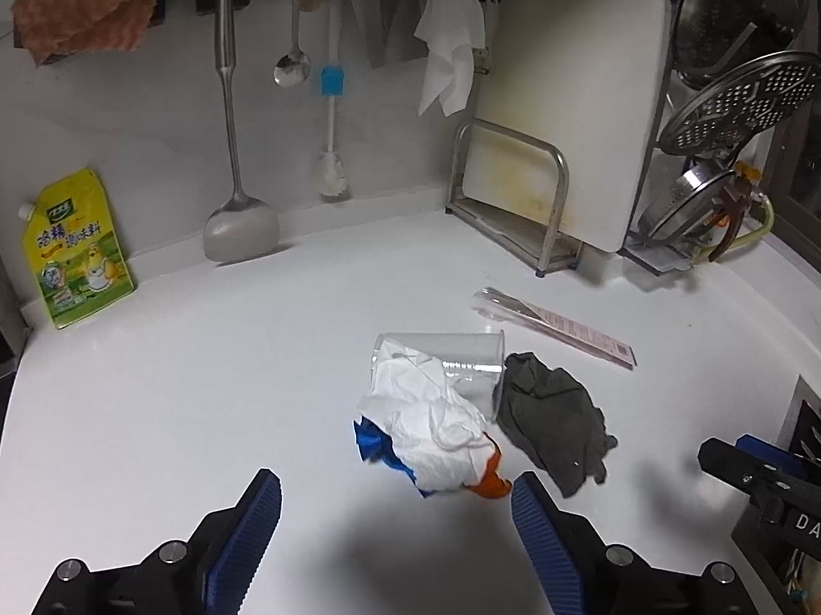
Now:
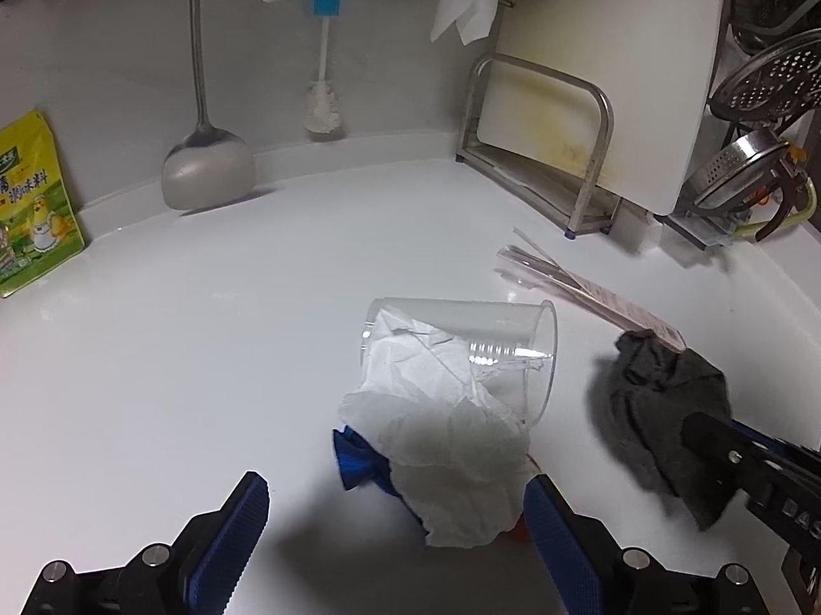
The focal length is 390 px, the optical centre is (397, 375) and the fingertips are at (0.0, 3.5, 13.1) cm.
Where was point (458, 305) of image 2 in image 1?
[436, 337]
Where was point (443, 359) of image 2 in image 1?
[426, 372]
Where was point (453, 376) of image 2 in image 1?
[433, 384]
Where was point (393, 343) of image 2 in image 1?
[393, 363]
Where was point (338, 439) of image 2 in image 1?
[357, 426]
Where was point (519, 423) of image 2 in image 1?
[484, 418]
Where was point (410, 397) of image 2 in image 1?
[404, 398]
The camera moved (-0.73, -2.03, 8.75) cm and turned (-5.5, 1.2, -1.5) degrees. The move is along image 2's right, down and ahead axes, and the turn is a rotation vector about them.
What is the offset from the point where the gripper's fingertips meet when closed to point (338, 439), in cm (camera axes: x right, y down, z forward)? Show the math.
In image 1: (357, 426)
Lens distortion: small
Without the rotation = (357, 426) rotated by (5.5, -1.2, 1.5) degrees = (348, 387)
Shift in y = 387 - 439 = -52 px
Pixels from centre = 387 - 375 = 12 px
Depth = (focal length × move down - pixels from centre × move ahead) / shift = (390 × (-2.03) - 12 × 8.75) / (-52) = (-791.7 - 105) / (-52) = -896.7 / (-52) = 17.2 cm
Right of the camera = (x - centre x) × depth / focal length = (338 - 397) × 17.2 / 390 = -2.6 cm
Down from the camera = (y - centre y) × depth / focal length = (439 - 375) × 17.2 / 390 = 2.8 cm
From the fingertips = (right, down, depth) - fingertips = (-2.6, 2.8, 17.2) - (0.0, 3.5, 13.1) = (-2.6, -0.7, 4.1) cm
If I closed now, would that point be between the fingertips? no
